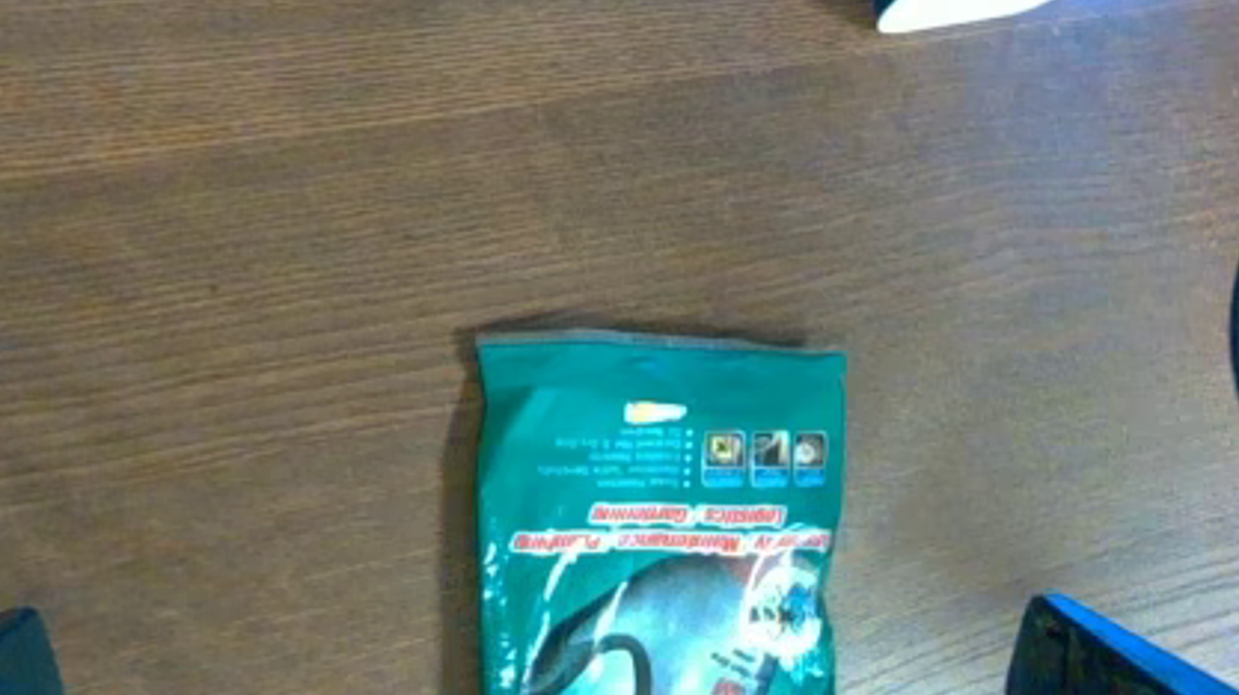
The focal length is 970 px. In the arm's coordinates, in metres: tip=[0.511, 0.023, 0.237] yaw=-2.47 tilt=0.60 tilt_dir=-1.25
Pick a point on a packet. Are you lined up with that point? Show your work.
Packet: pixel (661, 438)
Going straight down, the gripper lands at: (379, 481)
Error right in the image ≈ 0.096 m
Error up in the image ≈ 0.015 m
Image right, in the arm's axes = (cos(yaw), sin(yaw)) = (cos(-2.47), sin(-2.47)) = (-0.783, -0.622)
Image up, in the arm's axes = (-sin(yaw), cos(yaw)) = (0.622, -0.783)
Move = error right × image right + error up × image up = 0.096 × (-0.783, -0.622) + 0.015 × (0.622, -0.783) = (-0.066, -0.071) m
Target = tip + move = (0.511, 0.023) + (-0.066, -0.071) = (0.445, -0.048) m
Distance to move = √((-0.066)² + (-0.071)²) = 0.097 m
Lined up (within 0.02 m)? 0.097 ≥ 0.02, so no
